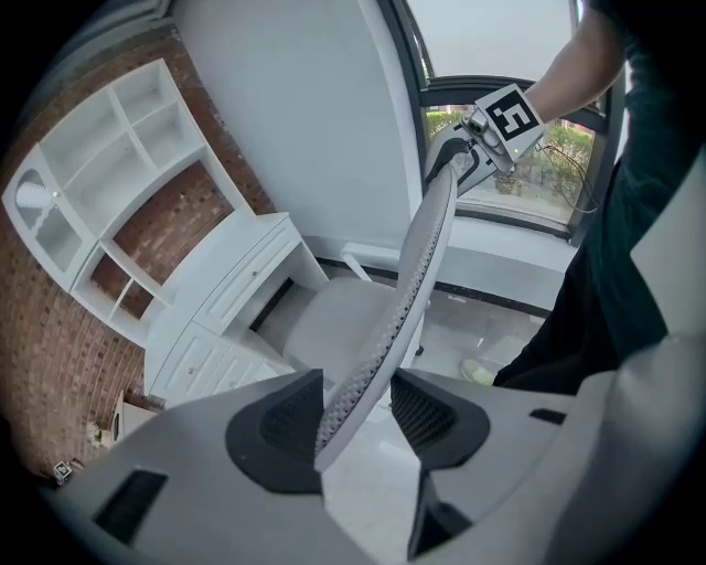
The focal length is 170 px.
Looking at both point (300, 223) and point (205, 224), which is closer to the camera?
point (205, 224)

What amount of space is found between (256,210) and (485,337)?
1861 mm

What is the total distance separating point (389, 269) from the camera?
48.47 inches

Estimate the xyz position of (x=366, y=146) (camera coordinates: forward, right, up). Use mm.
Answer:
(582, 49, 579)

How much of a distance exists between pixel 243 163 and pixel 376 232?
3.708 feet

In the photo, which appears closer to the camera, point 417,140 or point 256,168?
point 417,140

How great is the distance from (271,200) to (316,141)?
0.747 meters

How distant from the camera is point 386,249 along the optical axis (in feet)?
3.430

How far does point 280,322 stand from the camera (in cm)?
134.7

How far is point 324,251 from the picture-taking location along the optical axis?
1.440 meters

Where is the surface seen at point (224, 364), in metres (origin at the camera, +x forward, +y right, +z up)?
(0.595, -0.591, -0.368)

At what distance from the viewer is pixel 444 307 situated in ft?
3.368

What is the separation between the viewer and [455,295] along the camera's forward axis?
3.440 feet

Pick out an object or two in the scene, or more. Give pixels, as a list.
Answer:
- backrest [408,288]

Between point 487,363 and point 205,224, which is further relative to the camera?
point 205,224

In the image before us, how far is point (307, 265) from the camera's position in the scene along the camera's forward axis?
1068 mm

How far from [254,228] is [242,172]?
683 mm

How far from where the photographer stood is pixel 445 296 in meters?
1.068
